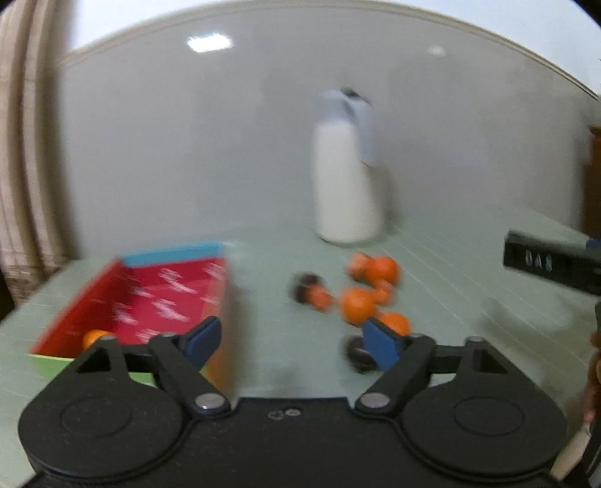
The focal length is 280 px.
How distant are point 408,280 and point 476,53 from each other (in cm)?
69.7

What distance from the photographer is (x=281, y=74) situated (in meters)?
0.504

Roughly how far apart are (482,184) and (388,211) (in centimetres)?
30.6

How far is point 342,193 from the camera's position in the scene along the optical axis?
0.447 m

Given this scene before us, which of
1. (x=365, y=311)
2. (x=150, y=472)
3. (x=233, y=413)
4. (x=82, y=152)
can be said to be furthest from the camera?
(x=82, y=152)

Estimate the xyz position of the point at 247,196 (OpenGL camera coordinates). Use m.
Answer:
(-0.101, 0.124, -0.586)

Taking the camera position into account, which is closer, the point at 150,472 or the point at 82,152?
the point at 150,472

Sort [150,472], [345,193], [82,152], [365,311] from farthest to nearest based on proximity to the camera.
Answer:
[82,152] > [345,193] > [365,311] > [150,472]

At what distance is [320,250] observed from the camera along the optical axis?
478mm

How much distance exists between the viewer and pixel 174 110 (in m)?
0.507

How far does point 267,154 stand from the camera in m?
0.560

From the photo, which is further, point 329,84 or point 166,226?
point 166,226

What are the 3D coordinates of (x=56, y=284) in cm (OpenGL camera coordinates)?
(-48.7, -6.2, -41.5)

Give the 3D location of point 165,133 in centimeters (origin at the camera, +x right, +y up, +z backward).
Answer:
(-28.0, 26.2, -52.1)

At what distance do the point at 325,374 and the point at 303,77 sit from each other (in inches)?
21.96

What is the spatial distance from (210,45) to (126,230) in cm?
46.8

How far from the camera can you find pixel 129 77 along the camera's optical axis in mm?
463

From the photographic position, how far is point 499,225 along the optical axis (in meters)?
0.517

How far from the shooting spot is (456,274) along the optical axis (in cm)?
34.1

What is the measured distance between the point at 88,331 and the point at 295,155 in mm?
495

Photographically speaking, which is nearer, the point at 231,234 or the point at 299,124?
the point at 299,124

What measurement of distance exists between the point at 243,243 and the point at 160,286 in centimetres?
20.8

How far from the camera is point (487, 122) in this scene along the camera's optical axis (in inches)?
22.18
